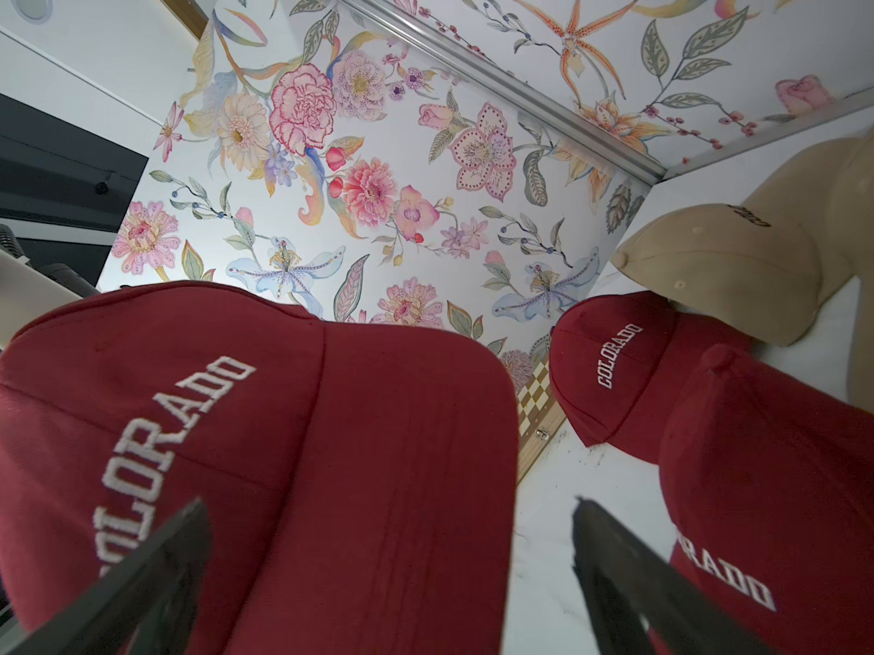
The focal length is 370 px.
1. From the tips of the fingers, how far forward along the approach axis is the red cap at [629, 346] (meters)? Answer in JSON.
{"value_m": 0.295}
